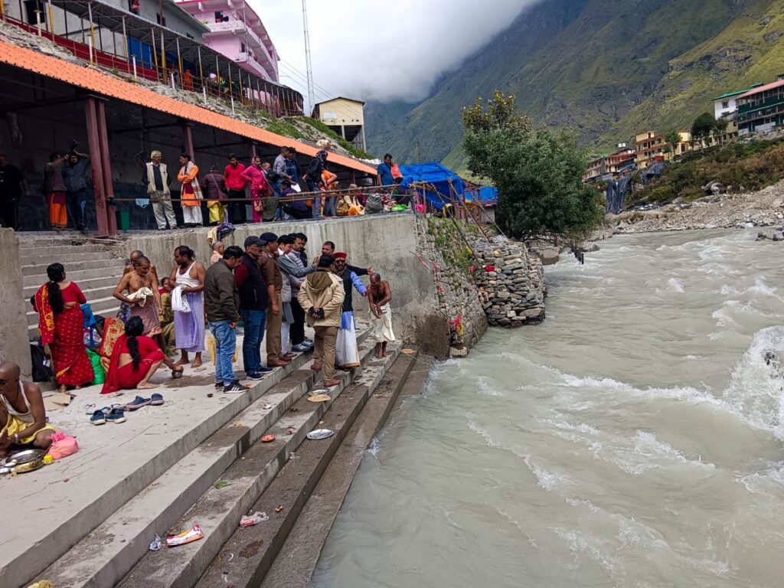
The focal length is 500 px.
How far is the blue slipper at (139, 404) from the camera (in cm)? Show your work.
Edge pixels: (124, 407), (150, 397)
True span parallel to the image plane ≈ 27.8 cm
Span in pixels = √((150 − 124)² + (407 − 397)²) = 28 px
Distance from the camera = focal length × true span ÷ span in pixels = 500 × 27.8 ÷ 28 = 496.4 cm
